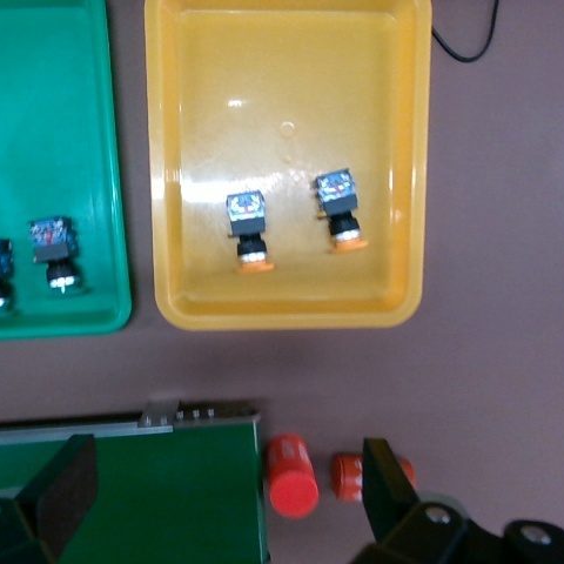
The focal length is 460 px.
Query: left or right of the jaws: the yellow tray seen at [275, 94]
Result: Right
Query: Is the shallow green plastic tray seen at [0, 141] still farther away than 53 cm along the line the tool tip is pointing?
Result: No
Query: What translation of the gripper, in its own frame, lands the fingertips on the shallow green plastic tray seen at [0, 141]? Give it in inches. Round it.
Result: Left 10 in, up 7 in and forward 12 in
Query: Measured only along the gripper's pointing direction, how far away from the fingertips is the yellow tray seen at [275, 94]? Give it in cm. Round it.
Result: 31 cm
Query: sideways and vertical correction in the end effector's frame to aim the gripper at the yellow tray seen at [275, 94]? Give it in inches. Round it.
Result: Right 1 in and up 8 in
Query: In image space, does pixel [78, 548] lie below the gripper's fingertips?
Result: Yes
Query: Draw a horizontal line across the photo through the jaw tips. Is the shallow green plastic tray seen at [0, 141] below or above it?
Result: Above
